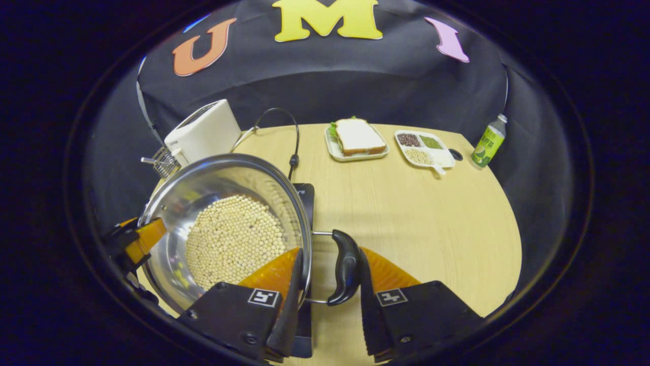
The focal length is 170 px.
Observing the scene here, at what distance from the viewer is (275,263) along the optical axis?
11.1 centimetres

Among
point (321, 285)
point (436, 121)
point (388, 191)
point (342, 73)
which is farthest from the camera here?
point (436, 121)

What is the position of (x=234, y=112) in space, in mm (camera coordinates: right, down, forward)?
(-355, -328, 498)

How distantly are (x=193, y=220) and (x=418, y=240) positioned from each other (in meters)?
0.393

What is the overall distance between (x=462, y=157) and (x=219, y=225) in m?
0.639

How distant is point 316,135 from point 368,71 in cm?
33.2

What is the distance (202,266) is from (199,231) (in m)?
0.064

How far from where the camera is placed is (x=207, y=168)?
0.198 meters

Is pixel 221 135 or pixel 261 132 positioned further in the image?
pixel 261 132

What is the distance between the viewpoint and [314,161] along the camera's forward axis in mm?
386

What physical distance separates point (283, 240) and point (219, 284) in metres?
0.126

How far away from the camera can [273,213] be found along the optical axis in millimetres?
207

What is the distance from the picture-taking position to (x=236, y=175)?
0.211 meters

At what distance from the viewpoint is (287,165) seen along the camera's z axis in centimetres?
37.5

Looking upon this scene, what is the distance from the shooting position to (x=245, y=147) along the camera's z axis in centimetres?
43.6

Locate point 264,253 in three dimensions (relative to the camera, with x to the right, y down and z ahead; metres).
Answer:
(-0.077, 0.094, 0.178)

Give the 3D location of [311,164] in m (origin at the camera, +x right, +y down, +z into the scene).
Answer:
(-0.035, -0.060, 0.379)

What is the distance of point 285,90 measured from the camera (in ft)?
1.529

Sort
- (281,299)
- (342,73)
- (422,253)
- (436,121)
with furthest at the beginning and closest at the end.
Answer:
(436,121), (342,73), (422,253), (281,299)

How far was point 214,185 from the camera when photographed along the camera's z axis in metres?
0.216

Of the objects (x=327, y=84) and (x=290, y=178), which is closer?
(x=290, y=178)

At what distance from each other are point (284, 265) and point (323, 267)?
145mm

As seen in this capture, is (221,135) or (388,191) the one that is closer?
(388,191)
